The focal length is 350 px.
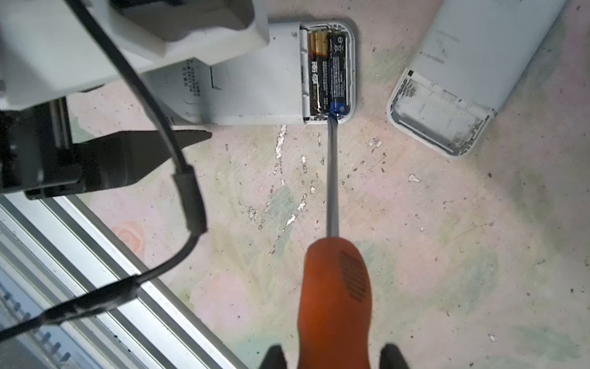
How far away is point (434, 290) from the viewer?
0.748 feet

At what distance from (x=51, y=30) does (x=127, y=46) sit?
0.03 meters

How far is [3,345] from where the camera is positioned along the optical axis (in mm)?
330

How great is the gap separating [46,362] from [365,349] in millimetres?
341

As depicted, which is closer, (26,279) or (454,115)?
(454,115)

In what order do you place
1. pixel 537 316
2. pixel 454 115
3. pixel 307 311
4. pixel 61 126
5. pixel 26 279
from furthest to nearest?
1. pixel 26 279
2. pixel 537 316
3. pixel 454 115
4. pixel 61 126
5. pixel 307 311

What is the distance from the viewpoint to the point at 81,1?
9.4 cm

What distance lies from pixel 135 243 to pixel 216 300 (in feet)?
0.24

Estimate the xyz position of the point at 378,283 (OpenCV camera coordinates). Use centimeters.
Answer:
(5.8, 6.2, 23.6)

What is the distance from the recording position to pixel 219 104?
23.2cm

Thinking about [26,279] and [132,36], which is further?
[26,279]

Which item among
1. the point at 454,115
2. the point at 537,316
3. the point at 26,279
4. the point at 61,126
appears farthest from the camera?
the point at 26,279

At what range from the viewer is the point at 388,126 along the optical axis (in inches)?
8.26

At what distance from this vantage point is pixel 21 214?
0.967 feet

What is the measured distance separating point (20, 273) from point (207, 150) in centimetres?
19.1

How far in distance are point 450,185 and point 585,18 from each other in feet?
0.36

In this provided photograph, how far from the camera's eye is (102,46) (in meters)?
0.09

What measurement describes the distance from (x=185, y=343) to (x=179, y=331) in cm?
1.0

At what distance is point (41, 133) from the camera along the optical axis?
12.7 cm

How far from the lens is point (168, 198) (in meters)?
0.26

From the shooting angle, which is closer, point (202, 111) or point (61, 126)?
point (61, 126)

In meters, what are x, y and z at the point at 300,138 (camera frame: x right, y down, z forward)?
(0.005, -0.028, 0.225)

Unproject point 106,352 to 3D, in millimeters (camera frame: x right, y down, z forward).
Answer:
(-148, 125, 306)
